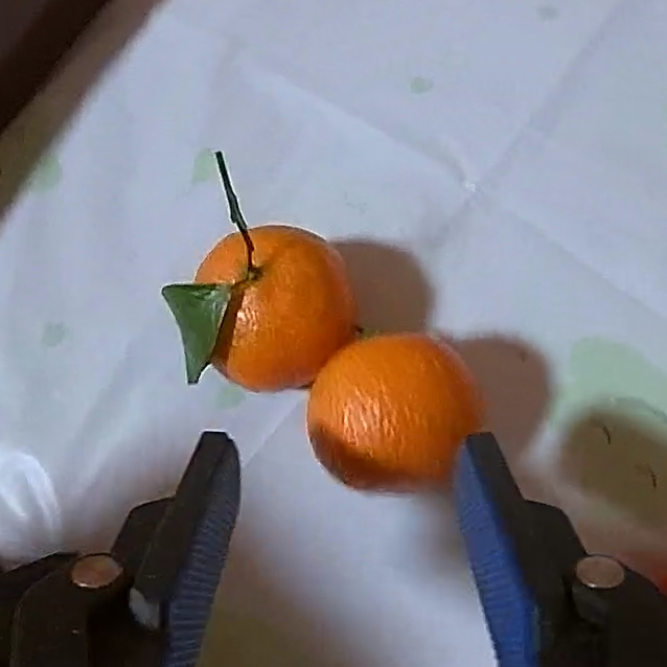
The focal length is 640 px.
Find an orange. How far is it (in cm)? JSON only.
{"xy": [391, 408], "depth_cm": 13.1}
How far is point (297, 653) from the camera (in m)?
0.14
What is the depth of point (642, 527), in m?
0.14
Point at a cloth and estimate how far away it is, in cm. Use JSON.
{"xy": [582, 106], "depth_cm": 19.7}
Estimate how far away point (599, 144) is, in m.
0.19
